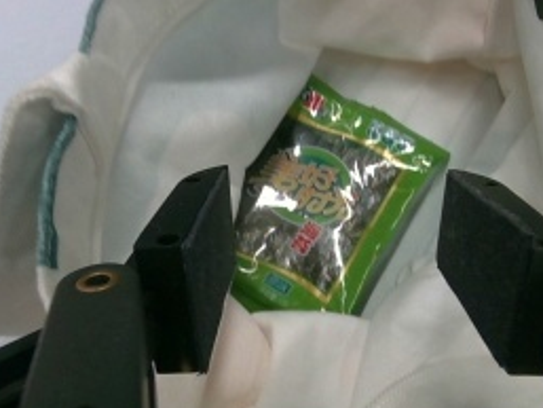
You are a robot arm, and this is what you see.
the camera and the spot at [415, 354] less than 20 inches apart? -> yes
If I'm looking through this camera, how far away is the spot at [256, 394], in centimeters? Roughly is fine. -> 17
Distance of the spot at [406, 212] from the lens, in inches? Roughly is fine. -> 10
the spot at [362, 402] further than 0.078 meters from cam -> yes
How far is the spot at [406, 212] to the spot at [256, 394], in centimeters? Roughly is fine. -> 13
